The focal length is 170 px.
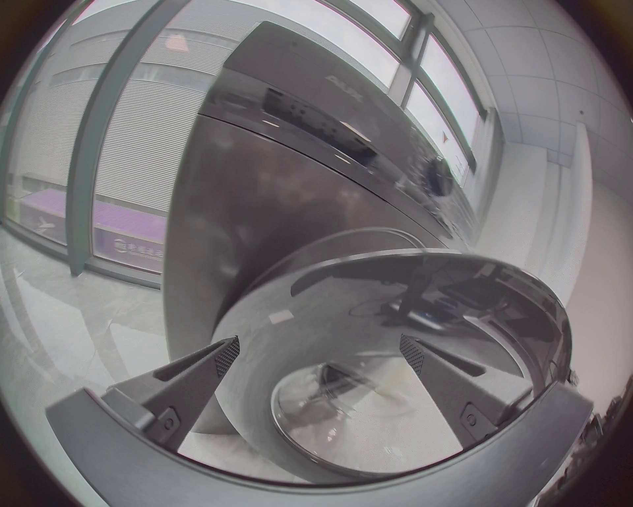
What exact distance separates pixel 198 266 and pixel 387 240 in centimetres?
22.5

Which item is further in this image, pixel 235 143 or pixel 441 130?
pixel 441 130

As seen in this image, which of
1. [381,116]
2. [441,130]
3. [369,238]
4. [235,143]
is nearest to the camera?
[235,143]

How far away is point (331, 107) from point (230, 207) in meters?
0.124

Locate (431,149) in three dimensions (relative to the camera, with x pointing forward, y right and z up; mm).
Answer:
(191, 164, 148)

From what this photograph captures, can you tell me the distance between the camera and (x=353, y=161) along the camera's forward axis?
156 mm

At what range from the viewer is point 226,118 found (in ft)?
0.336

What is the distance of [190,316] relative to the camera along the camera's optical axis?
15.6 centimetres

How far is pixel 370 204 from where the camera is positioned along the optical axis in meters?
0.185

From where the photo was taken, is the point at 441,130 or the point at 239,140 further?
the point at 441,130

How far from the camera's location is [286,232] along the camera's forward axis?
16.3 centimetres

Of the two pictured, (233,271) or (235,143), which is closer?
(235,143)

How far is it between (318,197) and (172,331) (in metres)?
0.226

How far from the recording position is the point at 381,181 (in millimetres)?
175

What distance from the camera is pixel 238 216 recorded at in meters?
0.140

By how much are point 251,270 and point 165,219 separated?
0.093 m

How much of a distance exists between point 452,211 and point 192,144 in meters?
0.371

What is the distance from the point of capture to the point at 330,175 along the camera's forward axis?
0.508 feet

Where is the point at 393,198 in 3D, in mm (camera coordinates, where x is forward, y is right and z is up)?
(191, 93, 66)

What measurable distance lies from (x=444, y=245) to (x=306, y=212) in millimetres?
287

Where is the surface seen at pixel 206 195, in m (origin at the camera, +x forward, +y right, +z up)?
(0.123, -0.091, 0.048)

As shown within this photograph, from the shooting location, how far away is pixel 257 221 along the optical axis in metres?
0.149

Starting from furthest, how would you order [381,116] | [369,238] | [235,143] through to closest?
[369,238] → [381,116] → [235,143]
